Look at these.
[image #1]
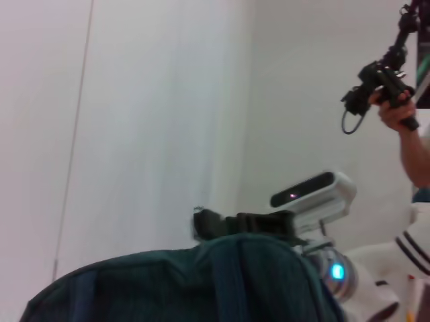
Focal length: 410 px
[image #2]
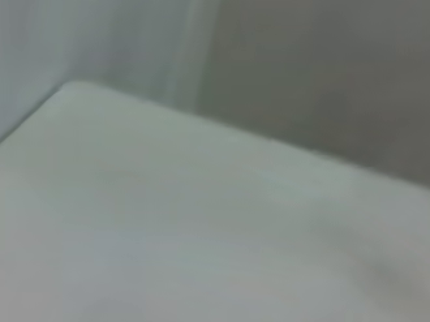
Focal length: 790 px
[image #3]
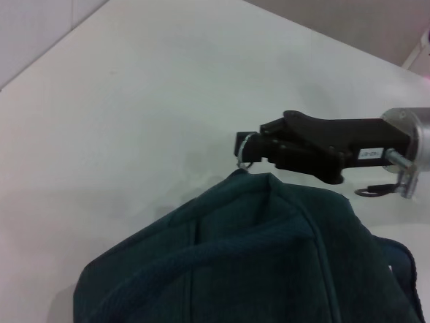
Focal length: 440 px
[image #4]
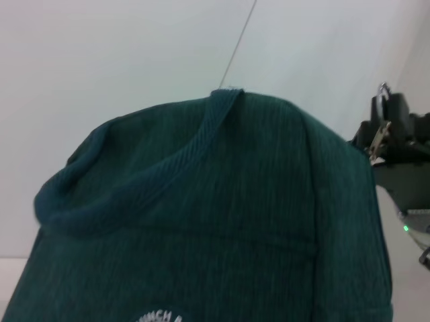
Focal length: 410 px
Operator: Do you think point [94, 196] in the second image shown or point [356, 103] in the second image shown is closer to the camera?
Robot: point [94, 196] in the second image shown
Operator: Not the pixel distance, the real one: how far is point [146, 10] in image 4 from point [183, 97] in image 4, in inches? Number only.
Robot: 5.5
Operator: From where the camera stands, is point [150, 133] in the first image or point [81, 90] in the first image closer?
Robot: point [81, 90] in the first image
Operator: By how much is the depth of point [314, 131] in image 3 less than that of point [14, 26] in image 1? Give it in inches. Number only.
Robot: 5.9
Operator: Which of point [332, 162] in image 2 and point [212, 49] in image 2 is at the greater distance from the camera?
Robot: point [212, 49] in image 2
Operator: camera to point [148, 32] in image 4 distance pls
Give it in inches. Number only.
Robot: 19.9
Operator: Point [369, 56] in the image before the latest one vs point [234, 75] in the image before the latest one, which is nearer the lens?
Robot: point [234, 75] in the image before the latest one
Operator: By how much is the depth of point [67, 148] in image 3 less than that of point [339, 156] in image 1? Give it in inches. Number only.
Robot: 38.5
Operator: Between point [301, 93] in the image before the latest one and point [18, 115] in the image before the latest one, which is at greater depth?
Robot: point [301, 93] in the image before the latest one
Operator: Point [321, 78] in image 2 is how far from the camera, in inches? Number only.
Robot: 56.9
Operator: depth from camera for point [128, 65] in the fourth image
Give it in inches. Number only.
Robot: 19.7
